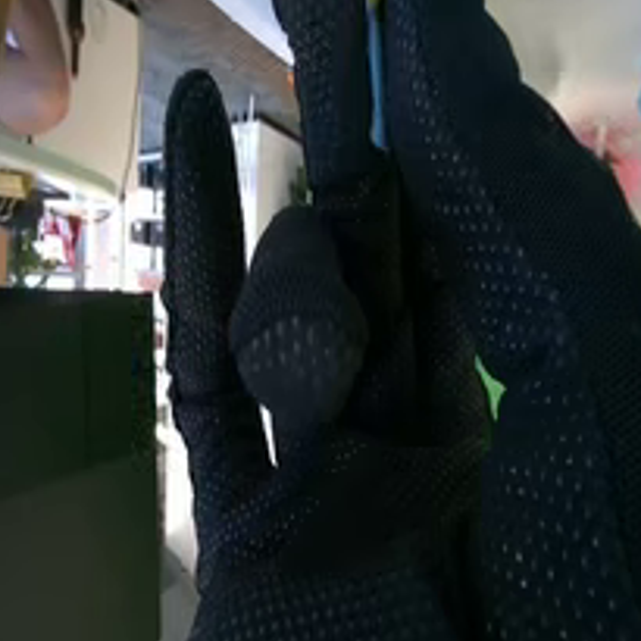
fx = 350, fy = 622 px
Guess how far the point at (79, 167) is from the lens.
About 45.8 cm.
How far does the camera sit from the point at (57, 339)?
About 52.0 cm.
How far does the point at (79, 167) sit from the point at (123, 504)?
About 31.2 cm.
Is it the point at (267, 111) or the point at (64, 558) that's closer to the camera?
The point at (64, 558).
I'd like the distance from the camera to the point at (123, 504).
About 59.3 cm.
